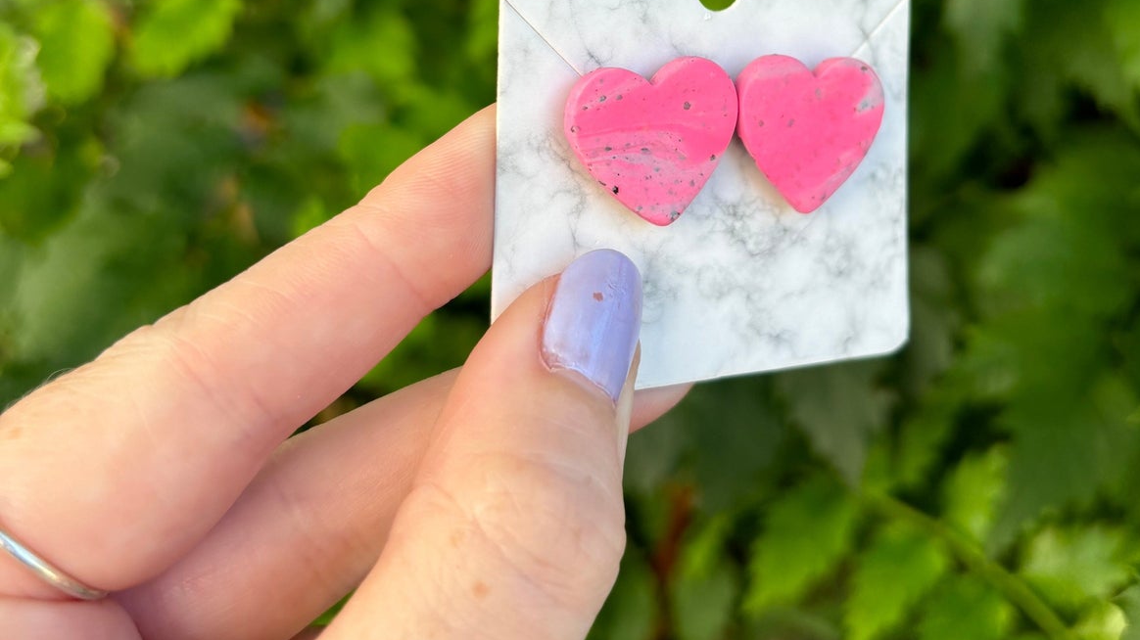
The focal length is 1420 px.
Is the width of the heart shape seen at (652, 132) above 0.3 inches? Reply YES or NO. YES.
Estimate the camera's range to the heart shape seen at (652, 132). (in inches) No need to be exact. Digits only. 7
